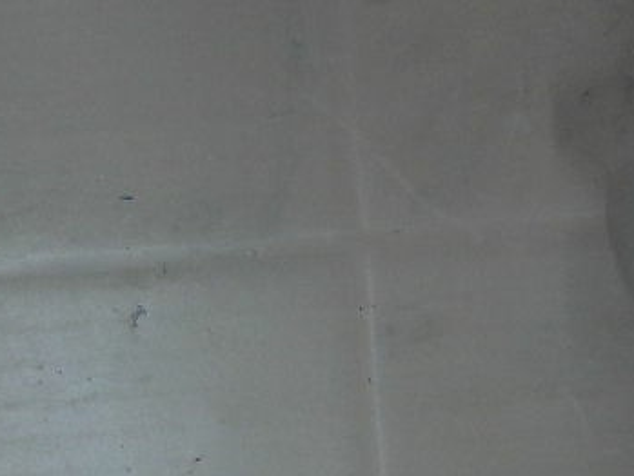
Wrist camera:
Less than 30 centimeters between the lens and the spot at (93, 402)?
No
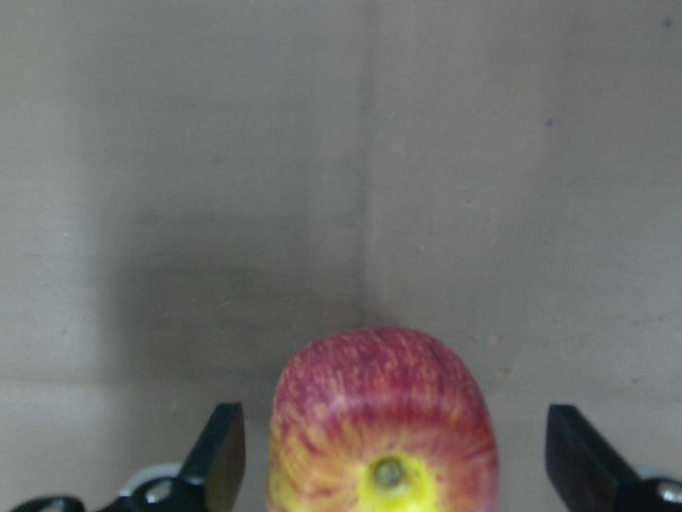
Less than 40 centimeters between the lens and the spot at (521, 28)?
Yes
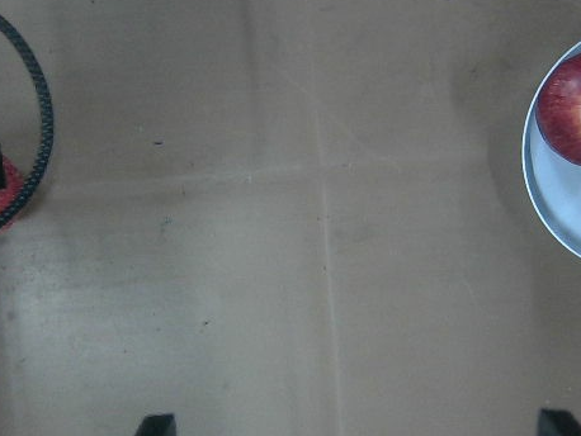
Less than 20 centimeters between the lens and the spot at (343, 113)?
No
